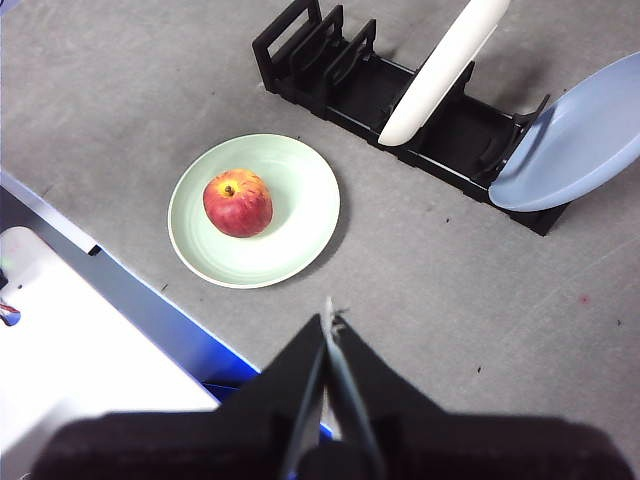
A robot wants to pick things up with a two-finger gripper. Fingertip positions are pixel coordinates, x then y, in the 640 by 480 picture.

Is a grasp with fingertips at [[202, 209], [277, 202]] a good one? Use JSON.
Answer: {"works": true}

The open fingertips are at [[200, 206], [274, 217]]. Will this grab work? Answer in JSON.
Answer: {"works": true}

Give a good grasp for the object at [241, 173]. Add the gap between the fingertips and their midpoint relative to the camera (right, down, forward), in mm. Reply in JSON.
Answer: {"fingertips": [[203, 225], [275, 187]], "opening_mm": 90, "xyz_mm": [-98, -36, 501]}

